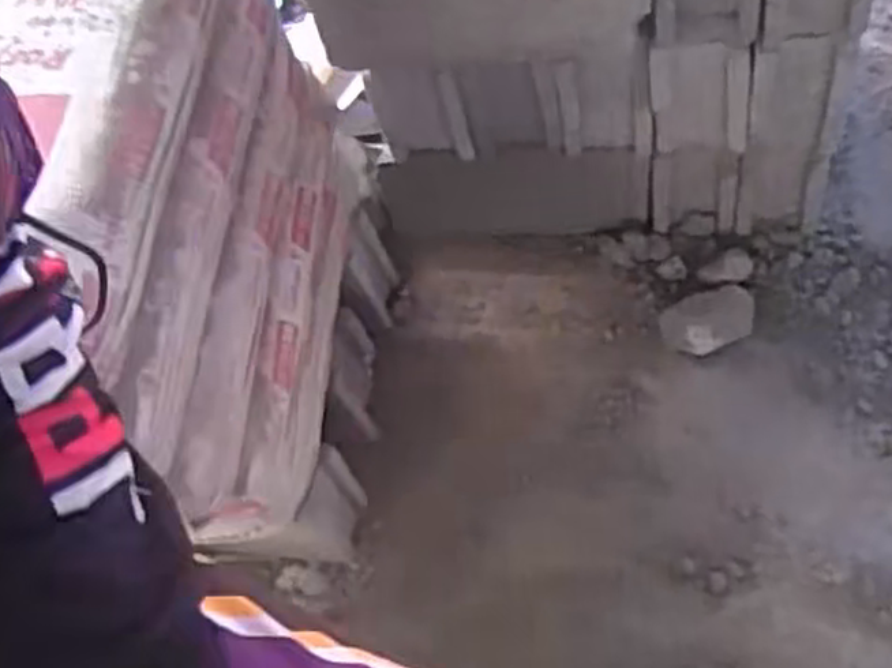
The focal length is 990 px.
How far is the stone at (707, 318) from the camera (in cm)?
143.9
